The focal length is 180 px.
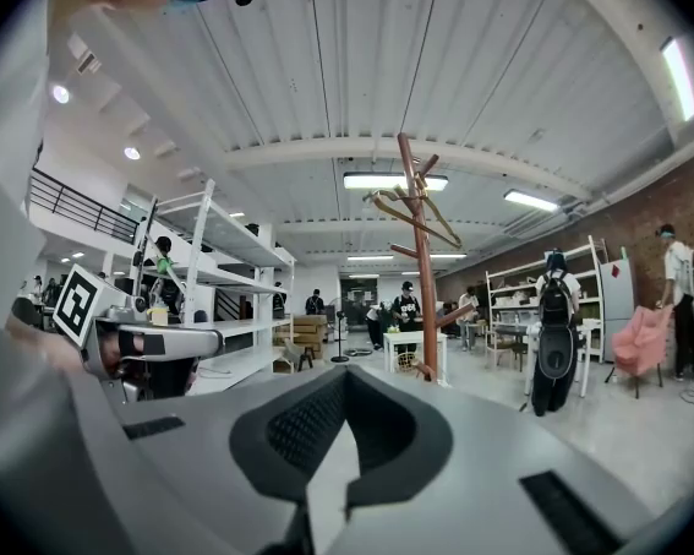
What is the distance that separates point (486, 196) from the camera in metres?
2.385

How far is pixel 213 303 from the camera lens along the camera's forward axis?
12.162 feet

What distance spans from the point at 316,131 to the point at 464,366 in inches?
153.74

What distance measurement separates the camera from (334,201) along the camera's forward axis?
2779mm

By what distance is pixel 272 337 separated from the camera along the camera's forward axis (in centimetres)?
296.5

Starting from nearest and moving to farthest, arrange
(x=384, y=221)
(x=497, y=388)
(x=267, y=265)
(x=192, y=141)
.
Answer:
(x=192, y=141), (x=497, y=388), (x=267, y=265), (x=384, y=221)

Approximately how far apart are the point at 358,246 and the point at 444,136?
134.95 inches

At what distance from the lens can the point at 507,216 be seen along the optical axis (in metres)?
2.824

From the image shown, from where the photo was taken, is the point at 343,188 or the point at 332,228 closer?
the point at 343,188

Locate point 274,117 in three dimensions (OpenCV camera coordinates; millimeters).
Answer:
(-661, -1466, 1302)

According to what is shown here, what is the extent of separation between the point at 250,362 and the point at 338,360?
7.649 ft

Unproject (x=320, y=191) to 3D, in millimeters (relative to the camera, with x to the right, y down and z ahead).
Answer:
(-389, -1238, 2505)

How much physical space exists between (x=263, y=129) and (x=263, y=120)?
107 mm

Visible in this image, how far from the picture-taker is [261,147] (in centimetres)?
160.3

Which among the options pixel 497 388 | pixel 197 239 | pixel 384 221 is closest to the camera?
pixel 197 239

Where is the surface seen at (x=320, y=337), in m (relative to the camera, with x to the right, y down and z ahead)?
(-0.534, 1.195, 3.561)

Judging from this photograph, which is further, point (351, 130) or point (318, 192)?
point (318, 192)

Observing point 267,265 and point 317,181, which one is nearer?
point 317,181

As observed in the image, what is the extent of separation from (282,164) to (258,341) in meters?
2.518

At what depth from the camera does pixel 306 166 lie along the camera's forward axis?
1974 millimetres

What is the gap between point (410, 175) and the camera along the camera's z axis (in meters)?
0.475

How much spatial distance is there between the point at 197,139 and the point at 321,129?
1.213 metres

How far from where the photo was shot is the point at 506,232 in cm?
310.4
